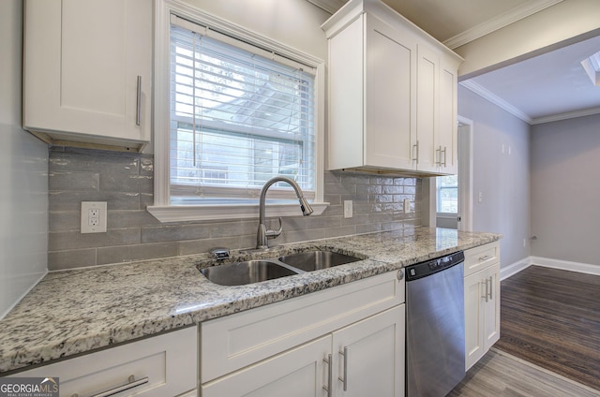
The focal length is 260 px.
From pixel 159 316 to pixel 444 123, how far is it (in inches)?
87.6

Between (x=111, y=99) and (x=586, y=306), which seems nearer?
(x=111, y=99)

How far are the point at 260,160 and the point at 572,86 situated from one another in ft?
13.4

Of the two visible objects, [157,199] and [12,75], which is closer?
[12,75]

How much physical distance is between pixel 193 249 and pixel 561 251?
18.6 ft

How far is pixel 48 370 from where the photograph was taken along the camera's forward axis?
54 cm

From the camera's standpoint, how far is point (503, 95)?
11.4 feet

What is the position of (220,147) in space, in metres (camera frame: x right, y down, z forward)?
(-0.42, -0.27, 1.39)

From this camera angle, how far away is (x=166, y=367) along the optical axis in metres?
0.65

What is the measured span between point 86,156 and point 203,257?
2.08ft

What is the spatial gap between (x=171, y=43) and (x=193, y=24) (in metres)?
0.15

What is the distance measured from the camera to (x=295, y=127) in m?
1.68

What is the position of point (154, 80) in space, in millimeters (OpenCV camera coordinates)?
(-658, -531, 1178)

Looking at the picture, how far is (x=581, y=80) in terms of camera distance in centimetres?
301

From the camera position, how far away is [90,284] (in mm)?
880

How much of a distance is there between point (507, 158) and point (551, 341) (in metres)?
2.67

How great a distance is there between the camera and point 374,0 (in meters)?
1.52

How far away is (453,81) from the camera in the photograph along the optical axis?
2133 mm

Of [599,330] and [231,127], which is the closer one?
[231,127]

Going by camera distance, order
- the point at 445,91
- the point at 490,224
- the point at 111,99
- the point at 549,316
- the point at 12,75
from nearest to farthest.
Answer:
1. the point at 12,75
2. the point at 111,99
3. the point at 445,91
4. the point at 549,316
5. the point at 490,224

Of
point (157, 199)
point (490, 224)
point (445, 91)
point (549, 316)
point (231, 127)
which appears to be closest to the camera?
point (157, 199)

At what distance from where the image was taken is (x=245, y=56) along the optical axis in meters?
1.47

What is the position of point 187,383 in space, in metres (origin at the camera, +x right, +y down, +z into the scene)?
(-0.29, 0.48, 0.68)
